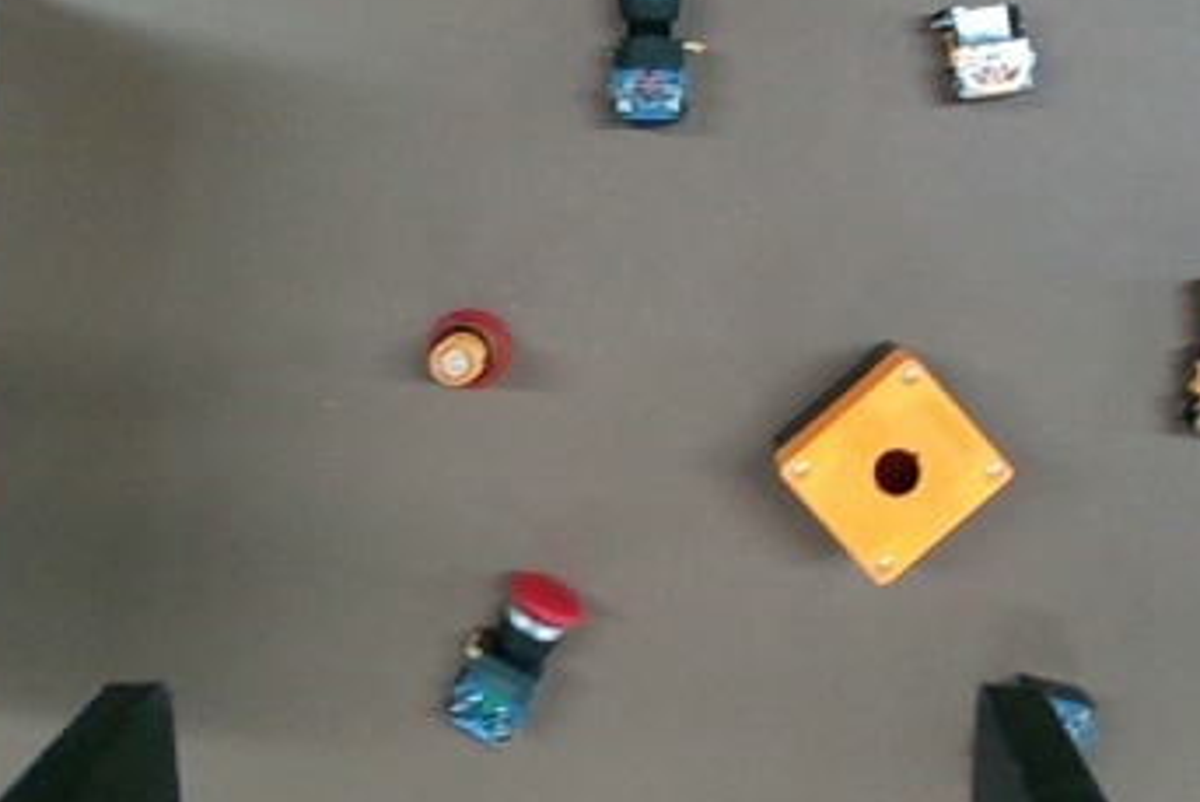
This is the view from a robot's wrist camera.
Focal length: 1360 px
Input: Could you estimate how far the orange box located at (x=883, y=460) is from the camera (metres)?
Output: 0.606 m
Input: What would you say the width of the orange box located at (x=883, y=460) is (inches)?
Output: 3.1 in
